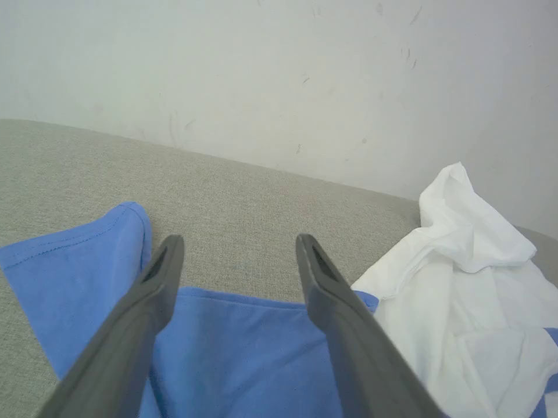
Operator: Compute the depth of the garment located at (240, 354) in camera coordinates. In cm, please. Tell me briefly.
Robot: I'd say 15.0 cm.
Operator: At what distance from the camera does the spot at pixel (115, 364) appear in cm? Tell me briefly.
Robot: It's roughly 5.7 cm from the lens.
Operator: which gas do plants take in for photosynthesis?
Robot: carbon dioxide
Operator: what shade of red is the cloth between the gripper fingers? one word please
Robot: blue
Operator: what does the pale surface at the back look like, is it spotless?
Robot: no, it has a few small scuffs and marks on it.
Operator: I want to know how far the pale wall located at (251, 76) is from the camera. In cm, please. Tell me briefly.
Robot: I'd estimate 51.6 cm.
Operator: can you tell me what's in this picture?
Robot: two dark gripper fingers are reaching over a blue cloth and a crumpled white cloth on a grey-brown surface, with a pale wall behind.
